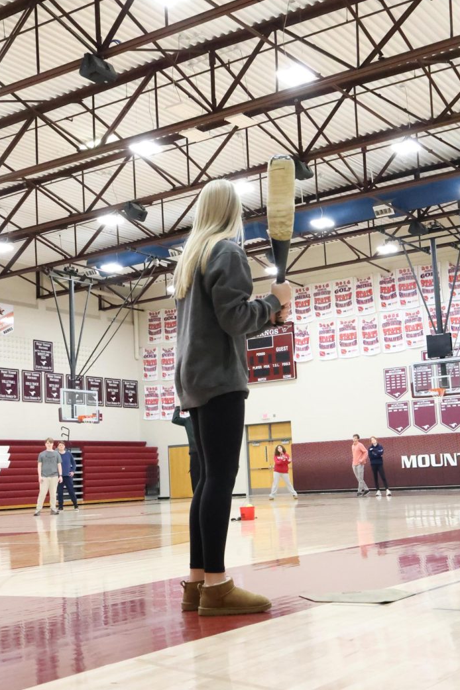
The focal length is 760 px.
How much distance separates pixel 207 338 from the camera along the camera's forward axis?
345 cm

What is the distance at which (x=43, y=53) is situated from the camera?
564 inches

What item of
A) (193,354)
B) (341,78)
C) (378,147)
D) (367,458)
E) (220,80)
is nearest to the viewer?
(193,354)

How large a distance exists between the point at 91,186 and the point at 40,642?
19.0 meters

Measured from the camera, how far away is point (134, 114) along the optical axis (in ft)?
54.6

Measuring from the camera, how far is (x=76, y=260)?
22463 millimetres

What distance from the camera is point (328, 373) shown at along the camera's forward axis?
26595mm

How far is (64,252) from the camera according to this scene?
23804mm

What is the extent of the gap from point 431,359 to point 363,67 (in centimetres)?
1097

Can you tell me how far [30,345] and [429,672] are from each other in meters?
25.9

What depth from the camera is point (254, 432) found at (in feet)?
92.6

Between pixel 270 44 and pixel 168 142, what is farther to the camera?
pixel 168 142

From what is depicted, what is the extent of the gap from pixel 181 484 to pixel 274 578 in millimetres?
25574

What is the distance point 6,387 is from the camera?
25.6m

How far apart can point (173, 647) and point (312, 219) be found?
18059 millimetres

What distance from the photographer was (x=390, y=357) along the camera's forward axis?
25465 millimetres

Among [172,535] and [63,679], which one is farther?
[172,535]

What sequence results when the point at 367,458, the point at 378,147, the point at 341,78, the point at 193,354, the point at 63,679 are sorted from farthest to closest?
the point at 367,458
the point at 378,147
the point at 341,78
the point at 193,354
the point at 63,679

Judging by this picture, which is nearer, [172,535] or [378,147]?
[172,535]

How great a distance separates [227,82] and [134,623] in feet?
45.6

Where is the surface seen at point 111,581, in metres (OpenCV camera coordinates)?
(-0.72, 1.44, 4.66)

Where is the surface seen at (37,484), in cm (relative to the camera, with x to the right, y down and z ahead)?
(-637, 462, 2526)

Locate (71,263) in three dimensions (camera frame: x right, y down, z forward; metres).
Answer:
(-4.87, -2.49, 23.41)
